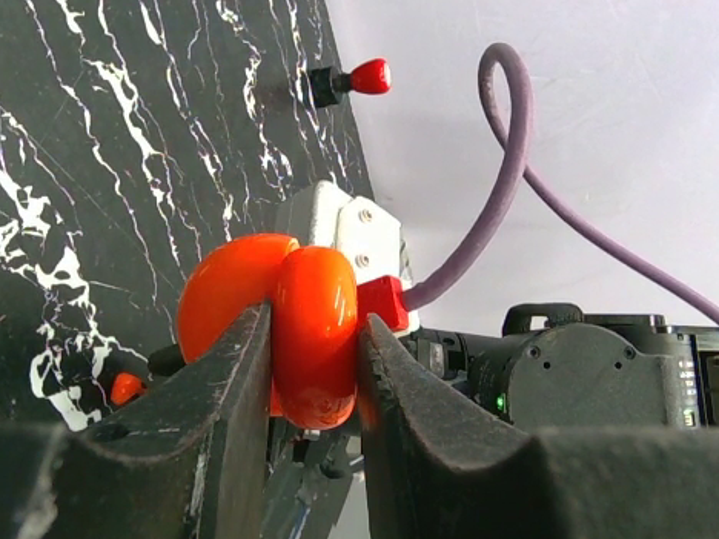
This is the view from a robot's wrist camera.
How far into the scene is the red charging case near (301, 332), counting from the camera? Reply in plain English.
In camera coordinates, the red charging case near (301, 332) has a depth of 13.3 cm.
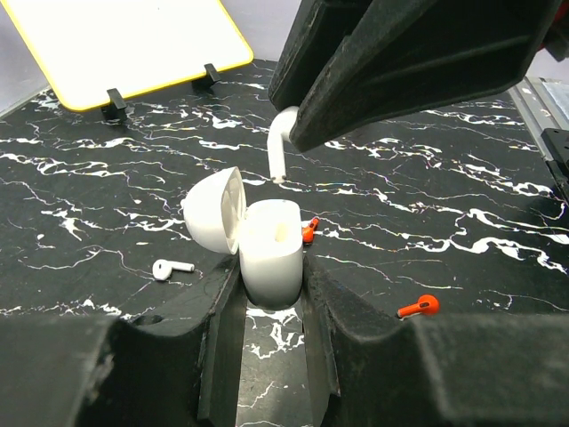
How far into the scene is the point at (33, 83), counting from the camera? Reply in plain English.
In camera coordinates, the point at (33, 83) has a depth of 52.7 cm.
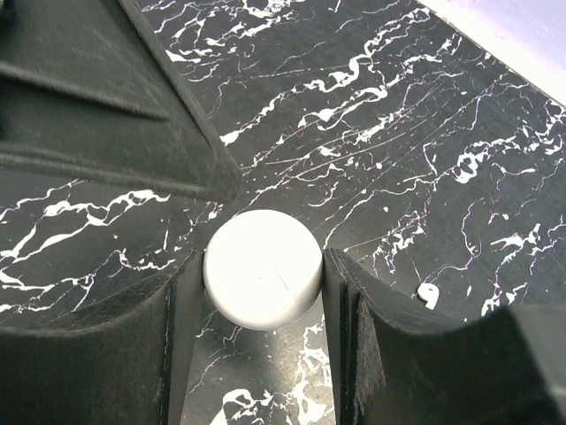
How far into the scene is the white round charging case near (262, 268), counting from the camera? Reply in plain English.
In camera coordinates, the white round charging case near (262, 268) has a depth of 13.4 cm.
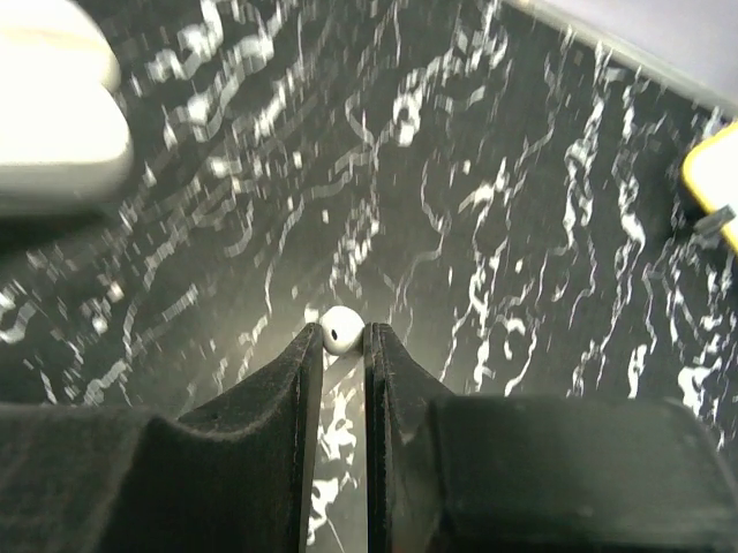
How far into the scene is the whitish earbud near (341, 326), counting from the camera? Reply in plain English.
In camera coordinates, the whitish earbud near (341, 326) has a depth of 14.4 cm.
